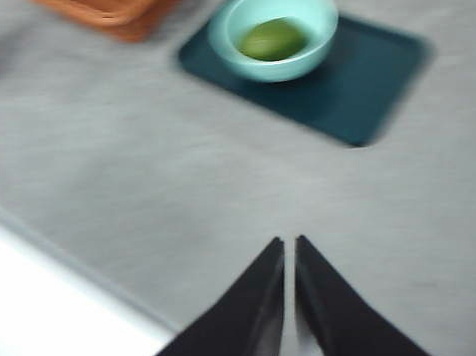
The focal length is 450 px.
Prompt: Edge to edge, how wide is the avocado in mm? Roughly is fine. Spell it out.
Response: sixty-three millimetres

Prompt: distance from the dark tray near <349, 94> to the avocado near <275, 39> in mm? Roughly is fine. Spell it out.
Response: ninety-eight millimetres

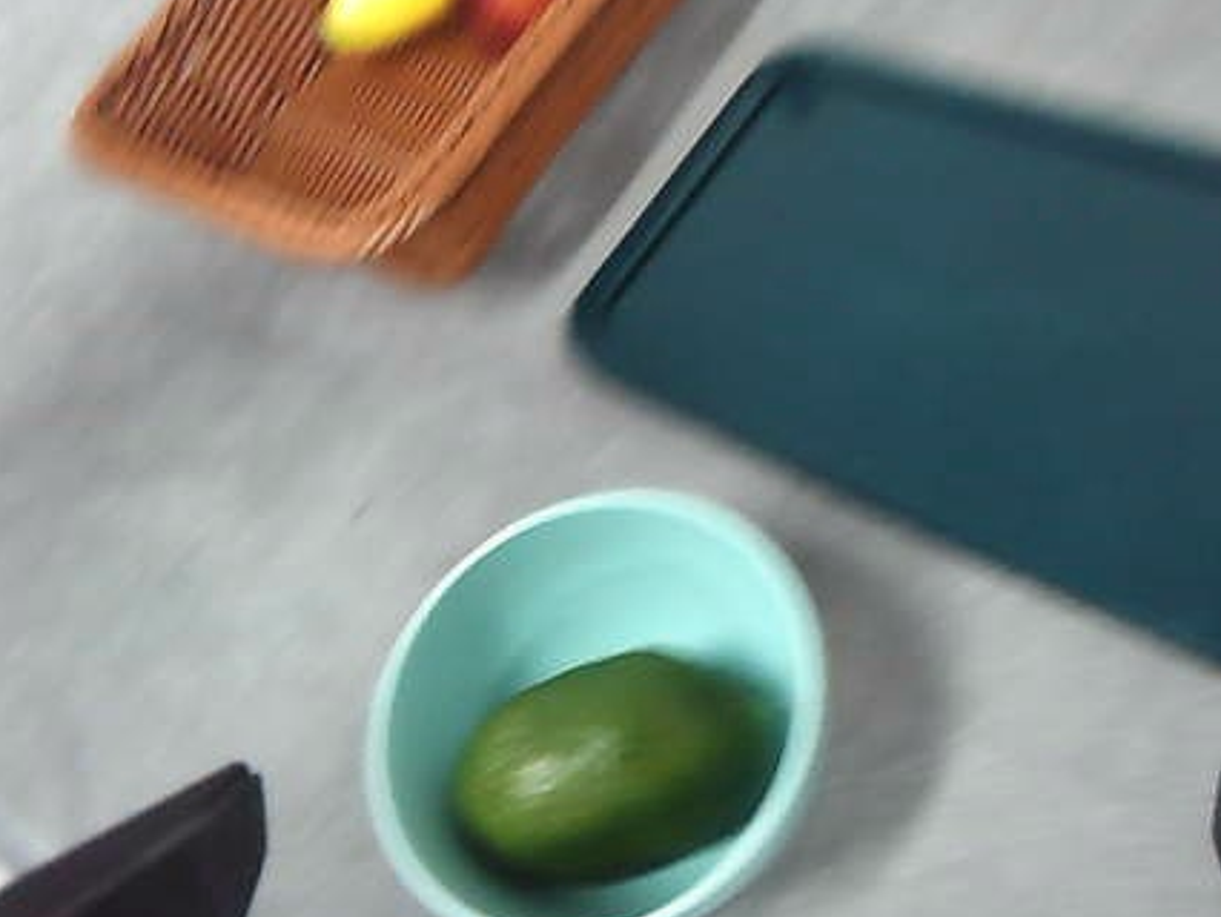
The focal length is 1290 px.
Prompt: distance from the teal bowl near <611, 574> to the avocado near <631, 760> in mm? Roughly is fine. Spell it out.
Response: sixty-seven millimetres

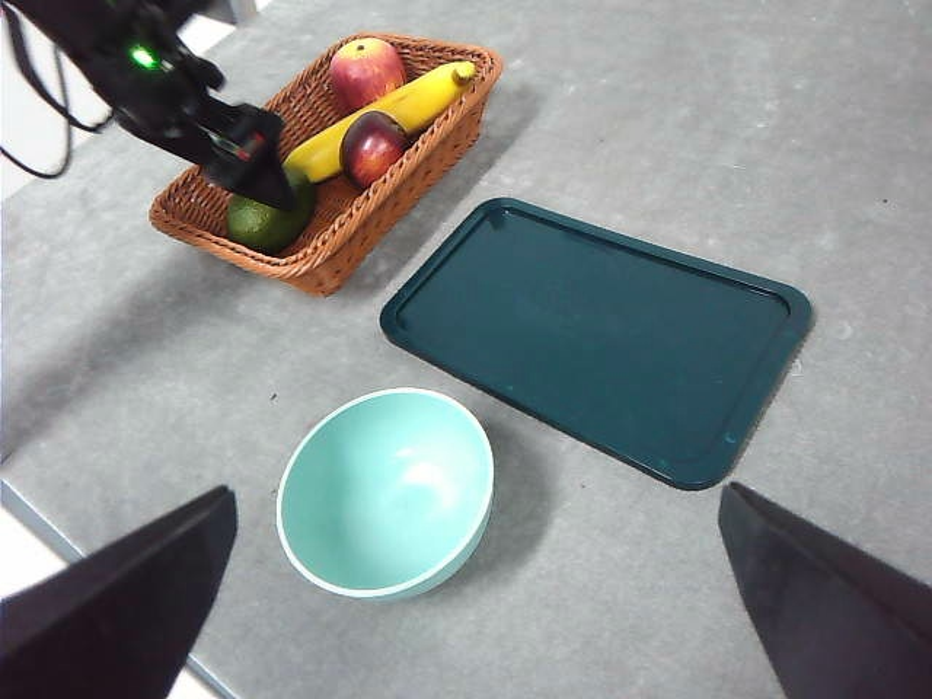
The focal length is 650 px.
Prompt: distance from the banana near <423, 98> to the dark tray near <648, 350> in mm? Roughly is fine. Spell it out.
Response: three hundred millimetres

